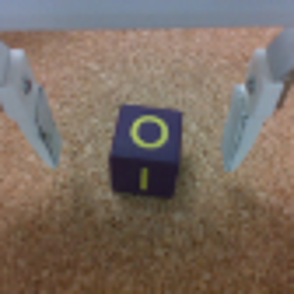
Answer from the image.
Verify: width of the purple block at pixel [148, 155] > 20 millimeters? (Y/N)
Y

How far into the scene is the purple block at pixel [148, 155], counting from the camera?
Looks like 6.9 inches.

